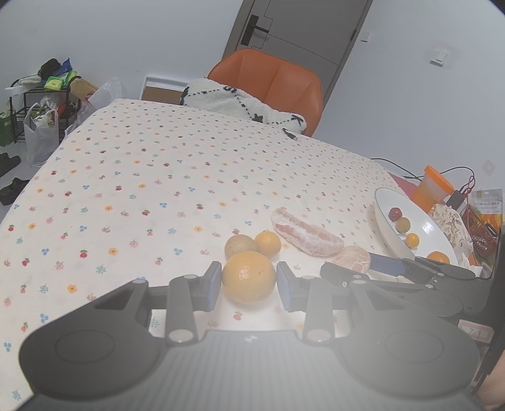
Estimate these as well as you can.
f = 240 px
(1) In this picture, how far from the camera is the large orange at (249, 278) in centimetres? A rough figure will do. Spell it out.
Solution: Fourteen centimetres
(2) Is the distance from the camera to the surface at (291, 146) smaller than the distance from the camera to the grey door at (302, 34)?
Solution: Yes
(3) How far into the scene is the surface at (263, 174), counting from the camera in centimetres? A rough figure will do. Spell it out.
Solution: Thirty-three centimetres
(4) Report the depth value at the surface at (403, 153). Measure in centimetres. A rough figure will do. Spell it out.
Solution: One hundred one centimetres
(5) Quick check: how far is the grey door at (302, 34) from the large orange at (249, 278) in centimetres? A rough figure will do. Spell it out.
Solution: One hundred seventy-six centimetres
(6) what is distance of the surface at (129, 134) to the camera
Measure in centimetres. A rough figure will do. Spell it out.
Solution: Thirty centimetres
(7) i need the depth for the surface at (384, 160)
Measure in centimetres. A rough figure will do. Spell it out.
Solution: One hundred eleven centimetres
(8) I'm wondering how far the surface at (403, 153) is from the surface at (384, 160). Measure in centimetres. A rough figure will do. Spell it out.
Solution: Twelve centimetres
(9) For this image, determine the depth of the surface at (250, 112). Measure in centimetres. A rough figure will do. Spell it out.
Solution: Eighty centimetres
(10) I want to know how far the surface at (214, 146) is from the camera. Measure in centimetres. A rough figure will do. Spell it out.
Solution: Thirty-five centimetres
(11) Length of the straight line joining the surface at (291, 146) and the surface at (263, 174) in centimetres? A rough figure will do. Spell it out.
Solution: Seventeen centimetres
